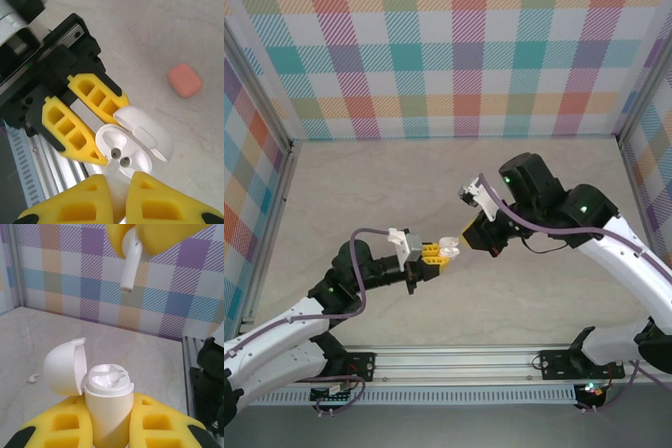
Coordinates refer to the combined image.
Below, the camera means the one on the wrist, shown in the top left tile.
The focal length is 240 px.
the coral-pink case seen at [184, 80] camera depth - 41 cm
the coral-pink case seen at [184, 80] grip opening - 6 cm
